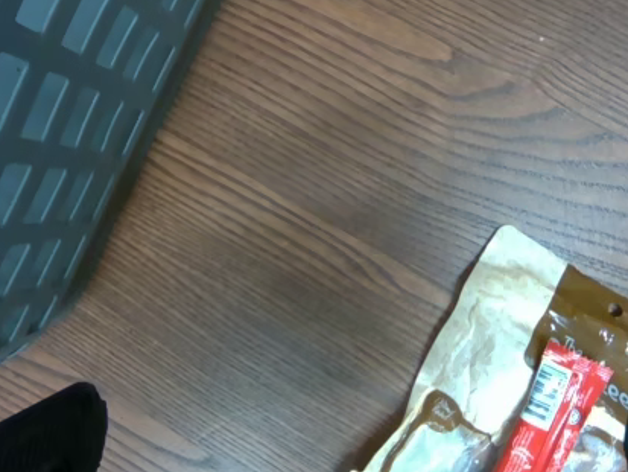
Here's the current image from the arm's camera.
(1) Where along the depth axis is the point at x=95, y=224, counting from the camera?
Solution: Depth: 27.7 centimeters.
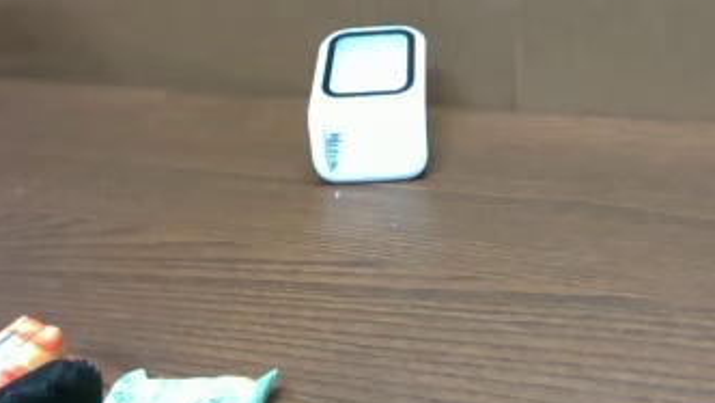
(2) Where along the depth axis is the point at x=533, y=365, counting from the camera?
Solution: Depth: 35.2 centimeters.
